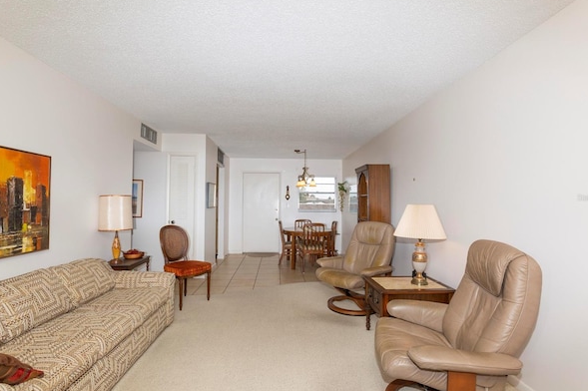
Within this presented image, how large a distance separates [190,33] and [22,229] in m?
1.93

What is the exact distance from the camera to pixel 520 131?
210 cm

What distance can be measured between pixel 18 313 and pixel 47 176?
45.6 inches

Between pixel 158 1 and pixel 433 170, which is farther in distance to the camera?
pixel 433 170

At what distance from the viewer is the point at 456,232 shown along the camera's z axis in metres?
2.83

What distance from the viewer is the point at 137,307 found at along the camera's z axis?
2453 millimetres

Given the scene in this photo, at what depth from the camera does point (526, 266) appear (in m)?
1.65

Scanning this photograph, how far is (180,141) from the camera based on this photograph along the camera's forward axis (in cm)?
507

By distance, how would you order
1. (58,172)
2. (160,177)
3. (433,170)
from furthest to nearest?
1. (160,177)
2. (433,170)
3. (58,172)

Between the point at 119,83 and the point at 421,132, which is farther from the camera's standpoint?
the point at 421,132

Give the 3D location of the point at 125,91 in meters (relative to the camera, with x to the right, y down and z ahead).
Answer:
(-1.73, -1.07, 3.15)

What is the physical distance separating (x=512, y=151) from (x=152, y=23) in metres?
2.58

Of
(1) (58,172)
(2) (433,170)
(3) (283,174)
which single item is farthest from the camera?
(3) (283,174)

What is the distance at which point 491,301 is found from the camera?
1.88 metres

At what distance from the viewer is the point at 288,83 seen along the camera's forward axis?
114 inches

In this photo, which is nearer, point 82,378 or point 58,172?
point 82,378

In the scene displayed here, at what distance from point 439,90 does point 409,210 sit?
4.21 ft

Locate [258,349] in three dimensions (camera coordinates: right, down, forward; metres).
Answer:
(-0.32, 1.36, 2.68)

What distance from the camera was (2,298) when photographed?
6.13 feet

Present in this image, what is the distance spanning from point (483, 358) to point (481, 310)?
19.0 inches

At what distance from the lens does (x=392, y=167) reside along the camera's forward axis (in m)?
4.40

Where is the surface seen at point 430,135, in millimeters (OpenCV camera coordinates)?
(1489, -657, 3337)

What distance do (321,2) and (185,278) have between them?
11.0 feet
